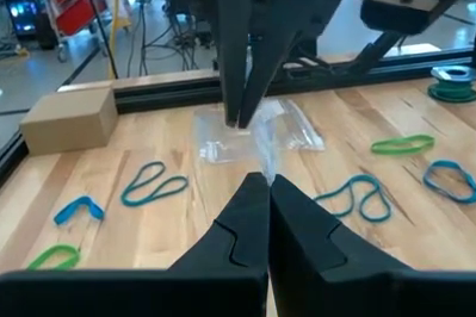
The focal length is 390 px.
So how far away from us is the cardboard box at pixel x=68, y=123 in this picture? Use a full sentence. From where the picture was taken, the cardboard box at pixel x=68, y=123 is about 20.0 in away.
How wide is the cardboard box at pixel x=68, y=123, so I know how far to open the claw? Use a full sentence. The breadth of the cardboard box at pixel x=68, y=123 is about 5.1 in.
